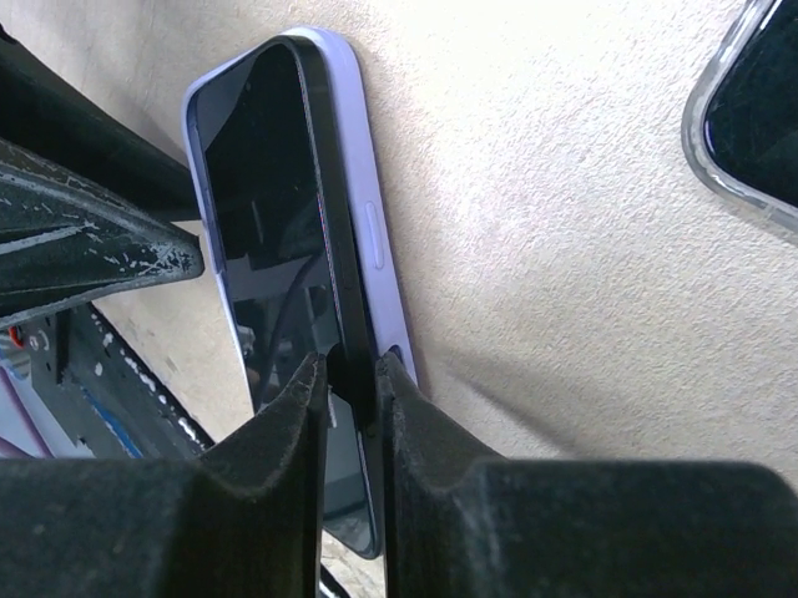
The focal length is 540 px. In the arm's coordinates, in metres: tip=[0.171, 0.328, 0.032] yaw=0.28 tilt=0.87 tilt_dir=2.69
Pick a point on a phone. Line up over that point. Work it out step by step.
Phone: pixel (276, 125)
Where the gripper would land: (352, 363)
Offset right in the picture: about -0.027 m
Offset up in the picture: about 0.062 m
Picture right, in the arm's axes = (cos(yaw), sin(yaw)) = (cos(0.28), sin(0.28)) = (0.961, 0.276)
Picture up, in the arm's axes = (-sin(yaw), cos(yaw)) = (-0.276, 0.961)
Move = offset right * picture right + offset up * picture up = -0.027 * (0.961, 0.276) + 0.062 * (-0.276, 0.961) = (-0.043, 0.052) m
Goal = tip + move = (0.171, 0.328) + (-0.043, 0.052) = (0.128, 0.380) m
Length of the move = sqrt((-0.043)^2 + 0.052^2) = 0.067 m
Already lined up (within 0.02 m)? 0.067 >= 0.02, so no
